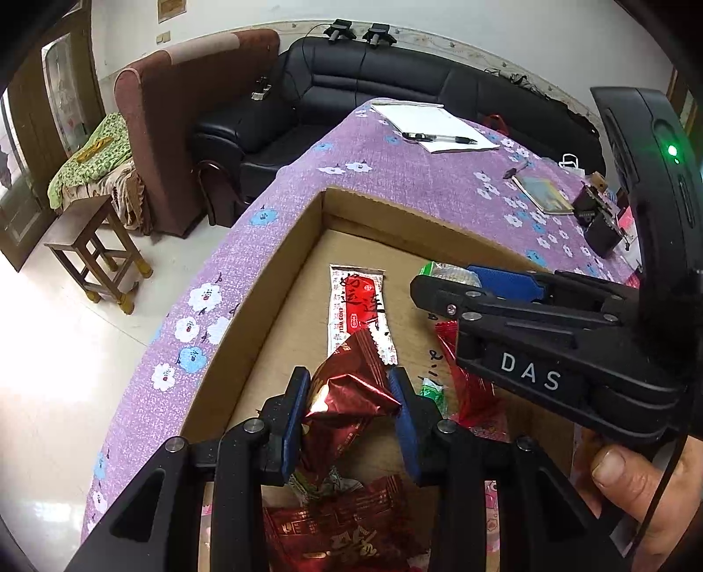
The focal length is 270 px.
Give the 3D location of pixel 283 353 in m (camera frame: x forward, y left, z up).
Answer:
(0.157, 0.038, -0.030)

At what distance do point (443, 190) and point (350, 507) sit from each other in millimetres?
301

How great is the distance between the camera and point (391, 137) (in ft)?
1.10

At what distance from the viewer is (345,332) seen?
0.15m

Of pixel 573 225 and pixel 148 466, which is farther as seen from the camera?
pixel 573 225

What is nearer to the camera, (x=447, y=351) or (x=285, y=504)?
(x=285, y=504)

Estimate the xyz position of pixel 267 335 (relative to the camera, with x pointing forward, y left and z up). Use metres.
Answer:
(0.161, 0.050, -0.020)

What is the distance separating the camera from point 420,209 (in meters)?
0.24

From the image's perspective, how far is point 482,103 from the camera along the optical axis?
35.15 inches

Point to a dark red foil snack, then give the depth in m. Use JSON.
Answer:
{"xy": [347, 396], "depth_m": 0.097}

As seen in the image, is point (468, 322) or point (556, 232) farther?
point (556, 232)

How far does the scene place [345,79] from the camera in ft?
3.16

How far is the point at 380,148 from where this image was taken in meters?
0.30

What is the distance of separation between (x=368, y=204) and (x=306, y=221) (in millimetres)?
48

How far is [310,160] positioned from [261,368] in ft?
0.75

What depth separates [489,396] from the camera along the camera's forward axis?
13.5cm

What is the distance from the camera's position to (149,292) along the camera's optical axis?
1.01 metres

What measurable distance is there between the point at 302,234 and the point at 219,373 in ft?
0.35
